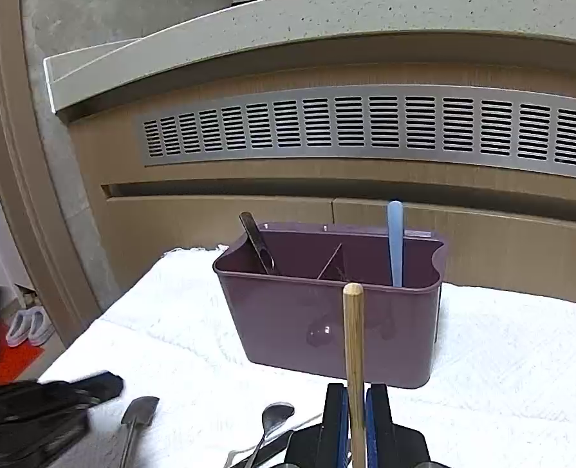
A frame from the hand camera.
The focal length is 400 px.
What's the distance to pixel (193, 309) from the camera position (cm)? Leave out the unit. 47.0
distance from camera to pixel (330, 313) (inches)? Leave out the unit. 11.8
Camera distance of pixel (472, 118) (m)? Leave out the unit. 0.344
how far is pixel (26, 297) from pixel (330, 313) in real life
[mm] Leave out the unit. 1899
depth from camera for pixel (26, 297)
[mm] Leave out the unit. 1633
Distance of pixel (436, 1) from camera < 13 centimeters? No.
